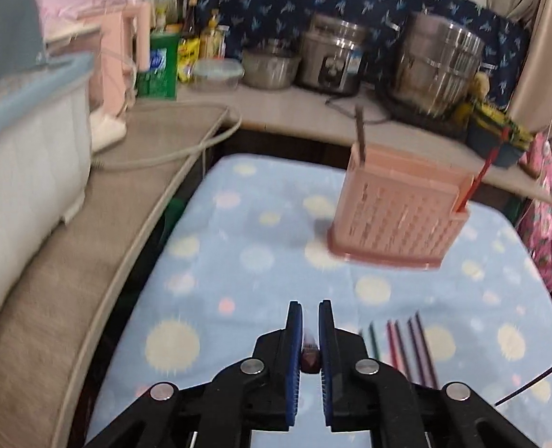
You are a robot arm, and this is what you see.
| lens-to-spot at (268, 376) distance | 74mm |
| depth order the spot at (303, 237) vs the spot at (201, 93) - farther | The spot at (201, 93) |
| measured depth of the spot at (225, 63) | 814mm |
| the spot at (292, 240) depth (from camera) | 424mm |
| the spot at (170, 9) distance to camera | 850mm |
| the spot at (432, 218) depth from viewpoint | 345mm |
